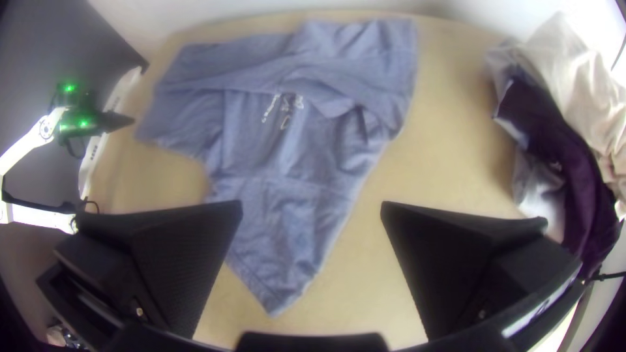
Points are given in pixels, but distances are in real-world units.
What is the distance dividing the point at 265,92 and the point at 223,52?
0.20 meters

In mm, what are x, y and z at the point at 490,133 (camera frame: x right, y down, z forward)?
(225, -20, 220)

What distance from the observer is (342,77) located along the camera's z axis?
0.28 metres

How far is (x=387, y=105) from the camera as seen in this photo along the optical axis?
245 mm

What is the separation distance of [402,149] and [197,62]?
0.49 metres

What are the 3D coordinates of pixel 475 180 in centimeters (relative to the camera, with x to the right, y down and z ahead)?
(18.6, 3.5, 20.7)

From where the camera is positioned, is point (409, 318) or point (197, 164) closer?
point (409, 318)

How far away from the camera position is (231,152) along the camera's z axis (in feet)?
1.03

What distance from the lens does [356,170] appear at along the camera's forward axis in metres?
0.24

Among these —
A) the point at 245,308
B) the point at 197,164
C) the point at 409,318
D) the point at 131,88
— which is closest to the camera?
the point at 409,318

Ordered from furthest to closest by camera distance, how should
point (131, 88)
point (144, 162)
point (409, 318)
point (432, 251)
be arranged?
1. point (131, 88)
2. point (144, 162)
3. point (409, 318)
4. point (432, 251)

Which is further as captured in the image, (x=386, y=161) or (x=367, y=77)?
(x=367, y=77)

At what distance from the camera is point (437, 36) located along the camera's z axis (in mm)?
303

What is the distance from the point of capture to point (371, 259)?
0.21 m

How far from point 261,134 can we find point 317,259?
18.5cm

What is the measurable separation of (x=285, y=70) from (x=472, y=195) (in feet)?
0.99

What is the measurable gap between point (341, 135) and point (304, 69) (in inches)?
4.52

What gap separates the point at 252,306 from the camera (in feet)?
0.72

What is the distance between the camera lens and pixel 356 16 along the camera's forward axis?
1.223ft

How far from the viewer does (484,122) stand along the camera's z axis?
22.7cm

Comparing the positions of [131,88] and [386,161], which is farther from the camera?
[131,88]

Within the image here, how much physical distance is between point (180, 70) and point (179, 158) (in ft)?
0.89

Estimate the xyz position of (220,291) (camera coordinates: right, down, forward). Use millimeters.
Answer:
(-125, 190, 237)
